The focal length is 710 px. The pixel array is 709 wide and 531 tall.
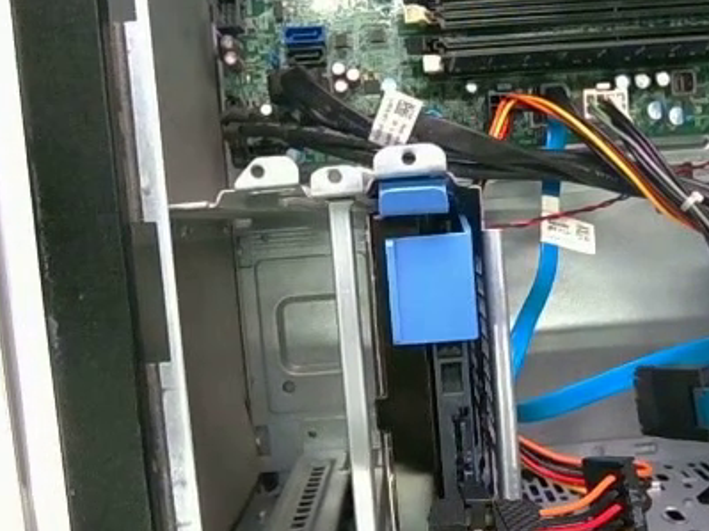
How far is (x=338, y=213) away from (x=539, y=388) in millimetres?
193

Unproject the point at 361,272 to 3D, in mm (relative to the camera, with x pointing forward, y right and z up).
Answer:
(179, 2, -2)

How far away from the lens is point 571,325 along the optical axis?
325 millimetres

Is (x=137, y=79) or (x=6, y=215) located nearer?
(x=137, y=79)

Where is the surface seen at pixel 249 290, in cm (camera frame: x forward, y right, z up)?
(33.0, -4.7, -1.1)

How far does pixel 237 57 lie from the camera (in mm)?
303

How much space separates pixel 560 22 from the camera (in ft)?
0.964

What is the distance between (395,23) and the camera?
30.4cm

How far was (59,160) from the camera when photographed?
0.158m

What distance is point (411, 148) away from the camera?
0.168 metres

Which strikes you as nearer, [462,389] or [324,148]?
[462,389]

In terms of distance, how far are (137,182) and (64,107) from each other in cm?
2.1

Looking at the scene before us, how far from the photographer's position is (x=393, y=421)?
0.178 metres

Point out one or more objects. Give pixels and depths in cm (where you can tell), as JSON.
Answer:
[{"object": "disk", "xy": [420, 281], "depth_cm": 17.0}, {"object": "metal drive cage", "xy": [283, 301], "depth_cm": 33.0}, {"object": "blue data cable", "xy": [669, 388]}]

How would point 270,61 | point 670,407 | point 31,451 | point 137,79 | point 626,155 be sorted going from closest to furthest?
point 137,79 → point 670,407 → point 626,155 → point 270,61 → point 31,451

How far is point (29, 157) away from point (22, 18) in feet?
0.096

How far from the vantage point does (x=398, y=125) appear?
0.238 m

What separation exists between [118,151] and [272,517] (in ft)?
0.515
